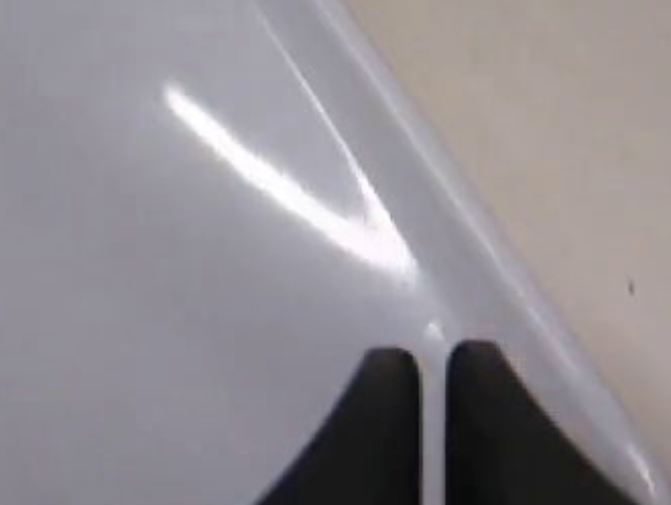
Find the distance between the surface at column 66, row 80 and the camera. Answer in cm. 27.7 centimetres.
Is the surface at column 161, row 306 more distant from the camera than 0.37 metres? No.
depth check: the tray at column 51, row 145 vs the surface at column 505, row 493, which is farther The tray at column 51, row 145.
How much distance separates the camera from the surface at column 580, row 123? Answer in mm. 245 millimetres.
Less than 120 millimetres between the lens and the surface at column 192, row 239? No.
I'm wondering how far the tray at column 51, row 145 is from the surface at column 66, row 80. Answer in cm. 1.8 centimetres.
